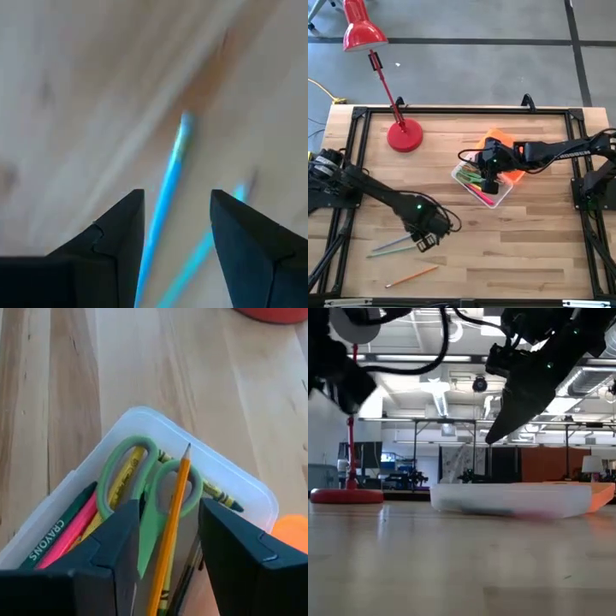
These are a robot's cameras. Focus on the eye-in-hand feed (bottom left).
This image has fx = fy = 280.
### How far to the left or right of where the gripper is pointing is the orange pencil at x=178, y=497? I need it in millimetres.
right 16

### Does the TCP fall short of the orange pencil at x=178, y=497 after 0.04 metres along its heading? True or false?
true

